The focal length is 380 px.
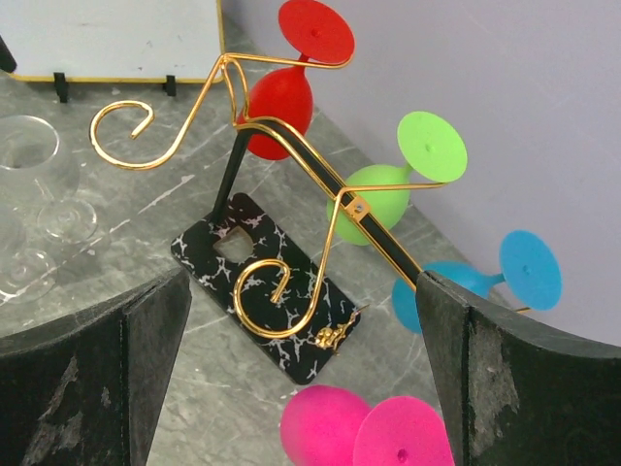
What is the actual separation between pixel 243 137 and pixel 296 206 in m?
0.275

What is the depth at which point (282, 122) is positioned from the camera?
12.52 inches

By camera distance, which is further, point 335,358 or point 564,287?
point 564,287

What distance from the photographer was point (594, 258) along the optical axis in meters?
0.533

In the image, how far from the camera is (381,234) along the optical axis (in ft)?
1.014

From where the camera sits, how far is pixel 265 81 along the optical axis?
410 millimetres

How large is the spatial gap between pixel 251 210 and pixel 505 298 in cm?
48.6

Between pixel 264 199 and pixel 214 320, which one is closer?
pixel 214 320

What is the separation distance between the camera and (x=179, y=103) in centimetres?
61.2

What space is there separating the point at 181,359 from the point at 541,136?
538 mm

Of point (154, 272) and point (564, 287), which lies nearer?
point (154, 272)

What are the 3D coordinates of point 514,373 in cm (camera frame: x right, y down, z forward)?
(4.0, 2.9, 7.6)

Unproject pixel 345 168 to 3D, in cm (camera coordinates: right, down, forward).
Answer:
(5.0, -11.0, 68.0)

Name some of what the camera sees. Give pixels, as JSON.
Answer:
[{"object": "pink glass", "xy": [361, 429]}, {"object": "blue glass", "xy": [465, 277]}]

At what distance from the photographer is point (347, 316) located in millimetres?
556

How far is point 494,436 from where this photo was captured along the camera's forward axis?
85mm

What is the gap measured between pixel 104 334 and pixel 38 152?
14.18 inches

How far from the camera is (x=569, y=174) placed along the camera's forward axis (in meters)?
0.489
